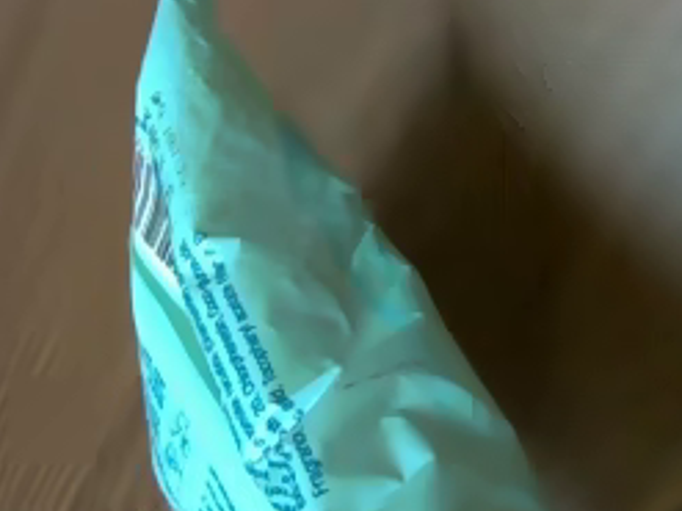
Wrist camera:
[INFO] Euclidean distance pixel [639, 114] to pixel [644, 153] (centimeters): 0.7
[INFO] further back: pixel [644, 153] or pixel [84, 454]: pixel [84, 454]
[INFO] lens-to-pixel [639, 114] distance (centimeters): 15.7
